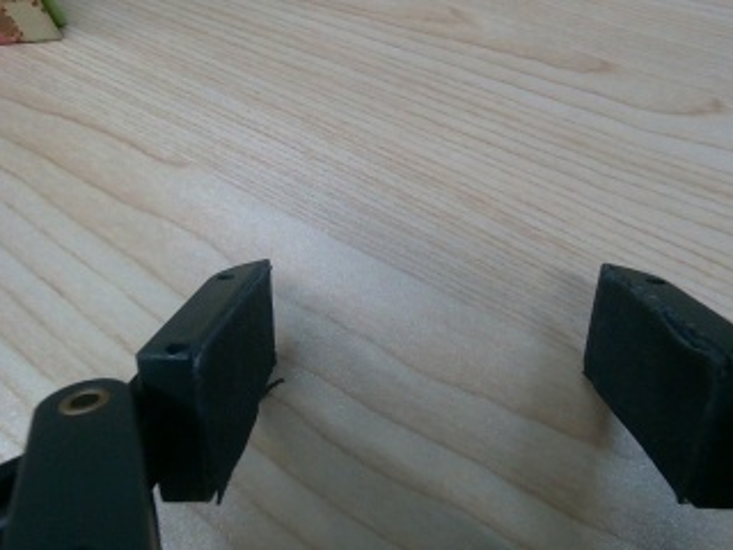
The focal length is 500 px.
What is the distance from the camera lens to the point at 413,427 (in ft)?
0.329

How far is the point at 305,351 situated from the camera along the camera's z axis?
0.357 ft

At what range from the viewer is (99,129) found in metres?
0.143

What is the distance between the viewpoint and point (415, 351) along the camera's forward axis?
0.108 meters

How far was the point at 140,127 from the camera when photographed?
14.3 centimetres

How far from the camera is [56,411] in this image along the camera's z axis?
58 mm

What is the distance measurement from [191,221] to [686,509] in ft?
0.406

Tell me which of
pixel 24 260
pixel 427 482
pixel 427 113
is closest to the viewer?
pixel 427 482

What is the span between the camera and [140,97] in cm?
14.9

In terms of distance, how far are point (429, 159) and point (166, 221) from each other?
0.070 m

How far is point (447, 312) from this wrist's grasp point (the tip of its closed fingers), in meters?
0.006

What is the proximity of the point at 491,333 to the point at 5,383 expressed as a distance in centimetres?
10.5

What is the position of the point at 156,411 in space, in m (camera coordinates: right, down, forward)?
(-0.026, 0.017, 0.063)

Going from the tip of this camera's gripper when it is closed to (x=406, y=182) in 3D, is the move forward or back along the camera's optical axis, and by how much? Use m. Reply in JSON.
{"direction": "forward", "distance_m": 0.019}

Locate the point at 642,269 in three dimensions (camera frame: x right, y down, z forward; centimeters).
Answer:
(6.6, -0.1, 11.7)

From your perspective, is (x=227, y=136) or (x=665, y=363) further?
(x=227, y=136)

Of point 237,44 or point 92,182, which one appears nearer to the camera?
point 92,182

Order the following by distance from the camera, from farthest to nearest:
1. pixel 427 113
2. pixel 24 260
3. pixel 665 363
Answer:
pixel 427 113 > pixel 24 260 > pixel 665 363

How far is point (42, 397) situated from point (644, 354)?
0.116 m

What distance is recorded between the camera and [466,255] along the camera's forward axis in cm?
12.0

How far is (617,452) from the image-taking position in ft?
0.317

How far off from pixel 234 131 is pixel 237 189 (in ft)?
0.068

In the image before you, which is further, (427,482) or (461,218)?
(461,218)

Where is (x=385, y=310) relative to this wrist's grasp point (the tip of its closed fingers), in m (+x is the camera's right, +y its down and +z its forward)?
(-0.008, 0.000, 0.001)

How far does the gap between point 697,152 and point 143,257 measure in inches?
5.86

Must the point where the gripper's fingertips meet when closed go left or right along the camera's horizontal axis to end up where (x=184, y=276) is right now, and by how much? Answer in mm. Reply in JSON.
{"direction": "left", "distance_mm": 55}

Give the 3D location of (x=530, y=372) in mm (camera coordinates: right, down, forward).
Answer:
(35, 21, 105)
